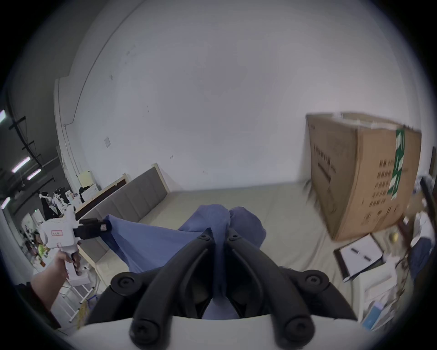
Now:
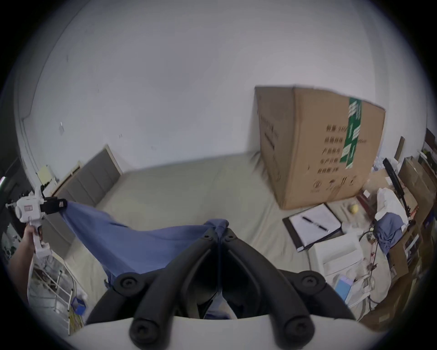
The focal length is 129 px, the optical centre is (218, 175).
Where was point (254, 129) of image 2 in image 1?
[305, 158]
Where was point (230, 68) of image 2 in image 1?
[282, 96]
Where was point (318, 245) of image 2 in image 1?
[362, 274]
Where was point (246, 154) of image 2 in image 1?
[298, 183]
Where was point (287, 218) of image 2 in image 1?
[338, 250]
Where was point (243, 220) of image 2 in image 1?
[298, 252]
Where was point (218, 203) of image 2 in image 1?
[273, 233]
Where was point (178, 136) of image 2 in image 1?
[231, 162]
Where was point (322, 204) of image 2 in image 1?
[368, 234]
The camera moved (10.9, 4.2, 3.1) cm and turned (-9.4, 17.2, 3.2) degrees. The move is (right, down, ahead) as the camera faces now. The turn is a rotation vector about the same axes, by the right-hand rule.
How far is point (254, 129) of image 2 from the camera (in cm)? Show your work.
Match in image 1: (305, 158)
Lens distortion: too large to triangulate
Estimated depth ≈ 93.2 cm
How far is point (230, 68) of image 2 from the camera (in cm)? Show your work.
Match in image 1: (282, 96)
Lens distortion: too large to triangulate
Estimated depth ≈ 67.8 cm
